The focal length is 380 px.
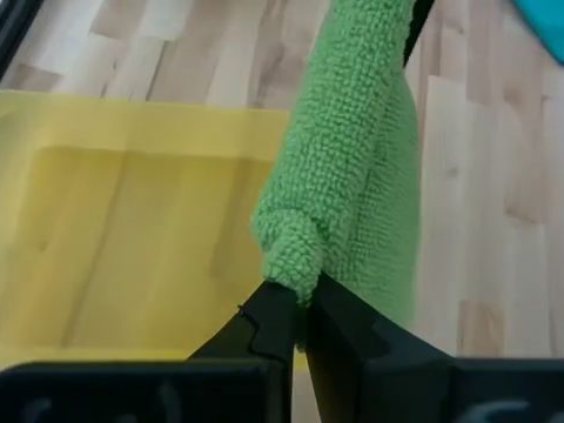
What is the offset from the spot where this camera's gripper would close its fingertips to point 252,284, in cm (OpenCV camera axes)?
(-2.9, 4.1, 20.4)

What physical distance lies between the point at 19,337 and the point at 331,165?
0.286 metres

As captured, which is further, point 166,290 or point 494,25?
point 494,25

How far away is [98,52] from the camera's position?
0.358 metres

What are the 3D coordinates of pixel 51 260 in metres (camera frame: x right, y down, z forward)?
(-0.184, 0.039, 0.291)

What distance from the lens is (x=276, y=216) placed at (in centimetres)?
10.4

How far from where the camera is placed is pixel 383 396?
0.164 feet

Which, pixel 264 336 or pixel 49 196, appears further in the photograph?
pixel 49 196

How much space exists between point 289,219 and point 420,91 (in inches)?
14.35

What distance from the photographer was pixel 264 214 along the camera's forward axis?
4.25 inches

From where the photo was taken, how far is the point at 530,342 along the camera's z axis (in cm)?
34.1

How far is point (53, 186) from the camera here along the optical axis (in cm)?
30.9

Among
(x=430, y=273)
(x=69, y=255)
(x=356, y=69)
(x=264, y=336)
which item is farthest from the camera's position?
(x=430, y=273)

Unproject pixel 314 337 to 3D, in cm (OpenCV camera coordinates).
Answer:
(0.7, 2.8, 8.4)

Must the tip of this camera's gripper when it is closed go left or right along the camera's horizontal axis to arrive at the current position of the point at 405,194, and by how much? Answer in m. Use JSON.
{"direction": "right", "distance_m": 0.042}

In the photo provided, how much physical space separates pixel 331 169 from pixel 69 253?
267 mm

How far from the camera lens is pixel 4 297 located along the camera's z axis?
27.7cm

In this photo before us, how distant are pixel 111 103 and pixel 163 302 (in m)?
0.189

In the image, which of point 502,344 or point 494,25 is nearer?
point 502,344

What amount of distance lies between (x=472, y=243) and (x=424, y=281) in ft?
0.210

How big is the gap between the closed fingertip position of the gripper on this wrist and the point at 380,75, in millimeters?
67

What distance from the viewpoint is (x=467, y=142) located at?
400mm

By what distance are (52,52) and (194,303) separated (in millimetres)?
274

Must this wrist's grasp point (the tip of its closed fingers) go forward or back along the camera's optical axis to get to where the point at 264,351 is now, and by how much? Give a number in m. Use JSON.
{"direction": "back", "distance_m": 0.050}

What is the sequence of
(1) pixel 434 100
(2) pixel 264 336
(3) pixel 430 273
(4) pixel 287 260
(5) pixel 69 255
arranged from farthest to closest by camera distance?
(1) pixel 434 100
(3) pixel 430 273
(5) pixel 69 255
(4) pixel 287 260
(2) pixel 264 336

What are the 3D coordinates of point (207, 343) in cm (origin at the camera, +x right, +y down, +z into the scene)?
(-1.2, 2.2, 6.2)

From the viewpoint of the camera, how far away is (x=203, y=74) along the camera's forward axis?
0.371m
